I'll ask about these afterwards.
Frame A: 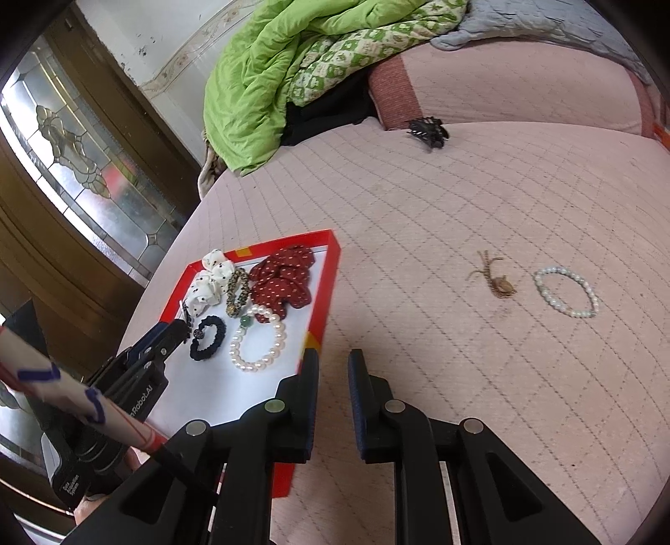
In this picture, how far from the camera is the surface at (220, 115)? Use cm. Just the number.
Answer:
53.0
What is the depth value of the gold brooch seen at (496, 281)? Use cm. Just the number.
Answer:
19.2
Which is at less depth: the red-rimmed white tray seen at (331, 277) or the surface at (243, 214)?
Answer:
red-rimmed white tray seen at (331, 277)
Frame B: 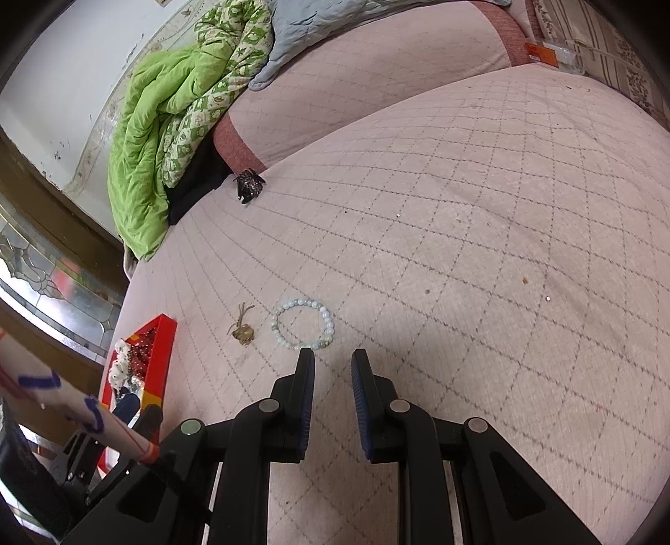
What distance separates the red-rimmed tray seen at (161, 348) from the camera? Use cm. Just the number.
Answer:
29.9
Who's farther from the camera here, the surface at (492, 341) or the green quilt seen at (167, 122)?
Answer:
green quilt seen at (167, 122)
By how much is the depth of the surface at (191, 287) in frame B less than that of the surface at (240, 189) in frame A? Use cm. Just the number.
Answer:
17.5
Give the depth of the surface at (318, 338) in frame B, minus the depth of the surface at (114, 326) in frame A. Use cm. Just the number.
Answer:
-47.4
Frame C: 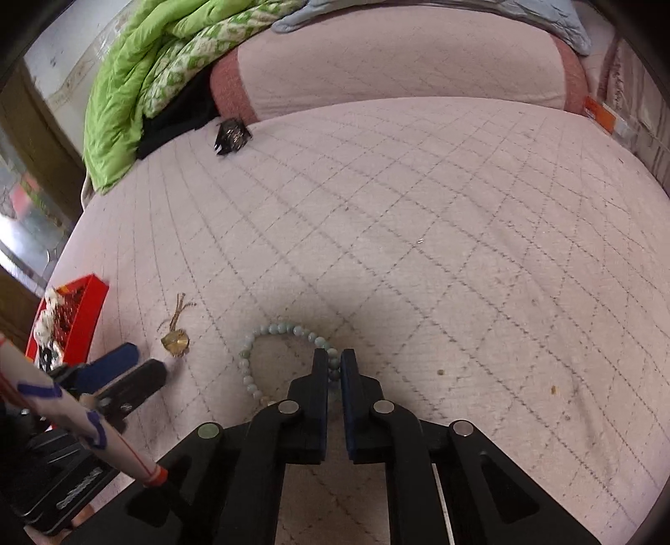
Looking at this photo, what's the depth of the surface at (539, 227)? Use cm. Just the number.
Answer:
14.4
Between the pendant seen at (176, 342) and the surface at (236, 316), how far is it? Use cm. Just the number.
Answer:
5.2
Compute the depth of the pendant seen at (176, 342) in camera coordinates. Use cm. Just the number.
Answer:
16.0
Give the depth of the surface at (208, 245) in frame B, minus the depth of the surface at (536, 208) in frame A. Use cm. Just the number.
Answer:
22.6
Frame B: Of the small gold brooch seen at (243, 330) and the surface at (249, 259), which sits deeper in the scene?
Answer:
surface at (249, 259)
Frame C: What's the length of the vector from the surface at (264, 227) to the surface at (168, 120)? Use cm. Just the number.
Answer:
51.7
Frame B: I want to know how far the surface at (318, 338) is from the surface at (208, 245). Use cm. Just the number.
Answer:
34.4
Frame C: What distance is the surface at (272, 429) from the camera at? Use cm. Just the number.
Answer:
6.7
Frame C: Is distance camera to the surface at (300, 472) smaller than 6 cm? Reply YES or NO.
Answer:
NO
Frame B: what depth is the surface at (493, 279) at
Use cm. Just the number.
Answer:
14.9
